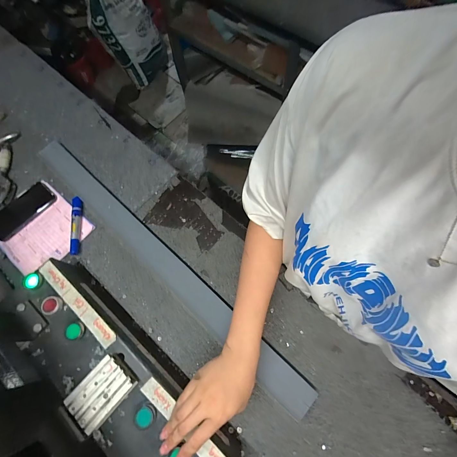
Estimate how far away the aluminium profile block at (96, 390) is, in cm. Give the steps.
Opposite edges: (126, 366), (75, 421)
True size across the view: about 10.8 cm
Apparent size = sqrt((126 - 75)^2 + (421 - 366)^2) = 75 px
Focal length: about 260 px
Distance = focal length * true size / apparent size = 260 * 10.8 / 75 = 37.4 cm
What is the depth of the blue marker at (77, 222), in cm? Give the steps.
Opposite edges: (77, 196), (75, 255)
True size across the view: about 12.9 cm
Apparent size = sqrt((77 - 75)^2 + (255 - 196)^2) = 59 px
Distance = focal length * true size / apparent size = 260 * 12.9 / 59 = 56.8 cm
